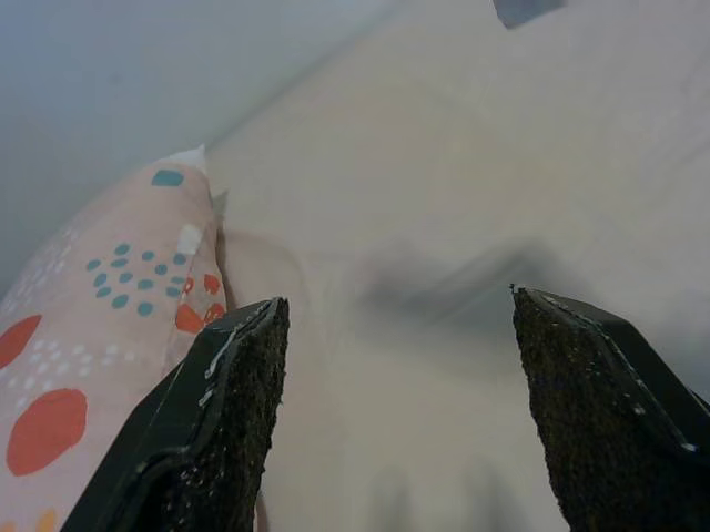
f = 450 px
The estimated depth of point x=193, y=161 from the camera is 24.9 inches.
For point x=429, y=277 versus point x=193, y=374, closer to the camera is point x=193, y=374.
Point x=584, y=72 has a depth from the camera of 19.5 inches.
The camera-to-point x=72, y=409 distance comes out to 13.4 inches.
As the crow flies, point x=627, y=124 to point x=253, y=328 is 18.1 inches.
